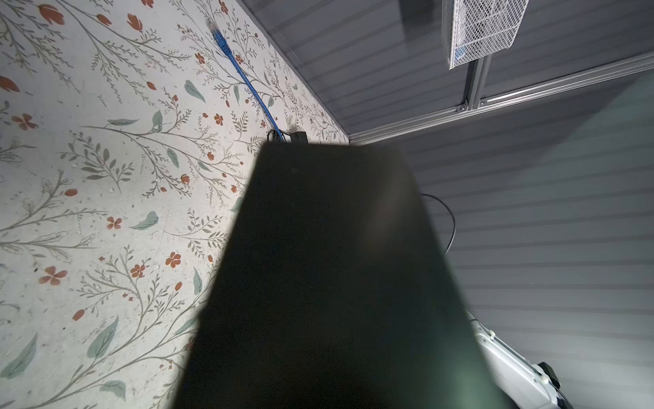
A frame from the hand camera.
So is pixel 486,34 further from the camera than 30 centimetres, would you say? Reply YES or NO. YES
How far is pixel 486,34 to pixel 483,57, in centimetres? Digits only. 19.8
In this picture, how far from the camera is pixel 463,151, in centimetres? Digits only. 81.6
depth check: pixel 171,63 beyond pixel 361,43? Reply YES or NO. NO
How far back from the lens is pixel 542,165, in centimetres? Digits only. 71.3
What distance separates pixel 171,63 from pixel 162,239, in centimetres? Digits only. 20.9
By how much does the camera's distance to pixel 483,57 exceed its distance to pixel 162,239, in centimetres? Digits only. 33.1
